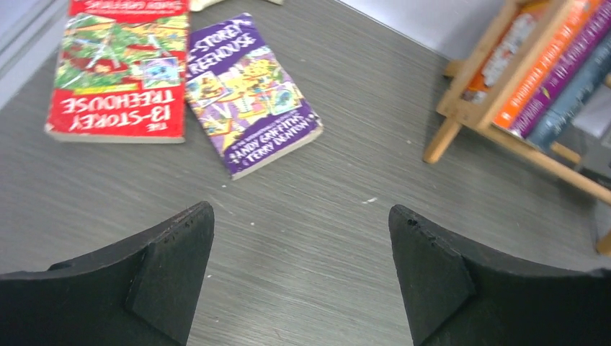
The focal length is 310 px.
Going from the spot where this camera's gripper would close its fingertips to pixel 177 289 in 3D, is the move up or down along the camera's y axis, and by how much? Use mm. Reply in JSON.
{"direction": "down", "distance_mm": 21}

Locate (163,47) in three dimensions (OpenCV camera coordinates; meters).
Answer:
(-0.167, -0.151, 0.366)

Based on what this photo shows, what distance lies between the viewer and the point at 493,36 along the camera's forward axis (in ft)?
1.476

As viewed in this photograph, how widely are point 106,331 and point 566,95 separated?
1.499ft

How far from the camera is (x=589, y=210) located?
53.7cm

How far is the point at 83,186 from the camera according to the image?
325 millimetres

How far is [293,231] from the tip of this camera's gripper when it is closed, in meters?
0.230

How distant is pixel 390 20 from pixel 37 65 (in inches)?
20.95

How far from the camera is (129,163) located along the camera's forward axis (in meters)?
0.346

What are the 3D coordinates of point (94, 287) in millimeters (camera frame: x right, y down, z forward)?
(-44, 24, 65)

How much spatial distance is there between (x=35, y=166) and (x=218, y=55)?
23.6 centimetres

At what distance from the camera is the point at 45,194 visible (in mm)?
312

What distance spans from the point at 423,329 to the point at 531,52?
368 millimetres

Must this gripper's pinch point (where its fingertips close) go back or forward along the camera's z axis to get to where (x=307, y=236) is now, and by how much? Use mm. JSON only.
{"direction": "forward", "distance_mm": 227}

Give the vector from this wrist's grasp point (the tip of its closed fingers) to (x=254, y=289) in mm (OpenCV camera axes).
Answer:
(-53, 107, 189)

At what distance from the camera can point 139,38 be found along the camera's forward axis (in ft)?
1.192

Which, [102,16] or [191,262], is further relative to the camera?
[102,16]

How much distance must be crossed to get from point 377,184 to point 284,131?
0.490 feet

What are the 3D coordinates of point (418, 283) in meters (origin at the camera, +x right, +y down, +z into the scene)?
(0.040, 0.038, 0.109)

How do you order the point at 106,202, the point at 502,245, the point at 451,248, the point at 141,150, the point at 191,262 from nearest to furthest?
the point at 451,248, the point at 191,262, the point at 106,202, the point at 141,150, the point at 502,245

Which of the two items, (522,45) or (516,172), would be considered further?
(516,172)

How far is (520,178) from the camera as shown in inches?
20.30

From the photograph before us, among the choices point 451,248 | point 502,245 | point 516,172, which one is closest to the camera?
point 451,248

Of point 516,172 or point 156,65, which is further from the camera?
point 516,172

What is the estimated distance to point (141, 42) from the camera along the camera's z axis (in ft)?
1.189

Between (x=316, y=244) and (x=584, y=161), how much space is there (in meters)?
0.475

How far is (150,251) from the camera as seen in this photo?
0.089 m
